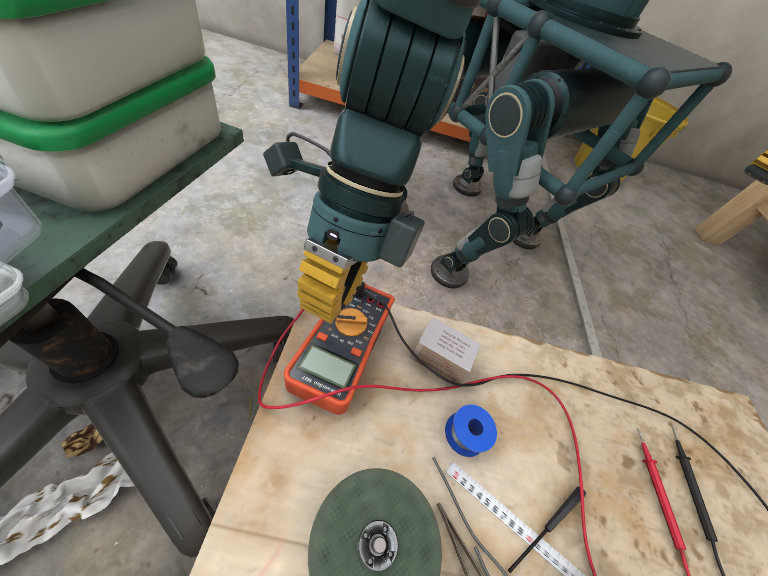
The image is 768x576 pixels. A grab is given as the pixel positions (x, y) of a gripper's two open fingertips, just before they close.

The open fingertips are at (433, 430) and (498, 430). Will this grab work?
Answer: Yes

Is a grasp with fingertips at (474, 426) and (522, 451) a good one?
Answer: No

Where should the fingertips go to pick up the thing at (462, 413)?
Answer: [[450, 404], [486, 463]]

